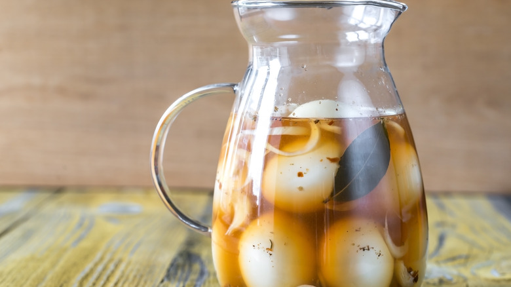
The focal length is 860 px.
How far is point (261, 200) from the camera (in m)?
0.502
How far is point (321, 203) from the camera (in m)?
0.488
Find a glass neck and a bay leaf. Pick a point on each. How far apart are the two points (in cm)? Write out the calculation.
Glass neck: at (318, 55), depth ≈ 50.9 cm
Bay leaf: at (362, 164), depth ≈ 49.3 cm
Difference across the image ≈ 6.9 cm
Depth difference = 50.9 - 49.3 = 1.6 cm
Distance = √(difference across the image² + depth difference²) = √(6.9² + 1.6²) = 7.1 cm
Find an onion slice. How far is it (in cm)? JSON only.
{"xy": [281, 131], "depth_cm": 50.1}
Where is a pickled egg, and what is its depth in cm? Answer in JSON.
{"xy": [405, 164], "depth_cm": 51.5}
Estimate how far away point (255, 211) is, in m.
0.504
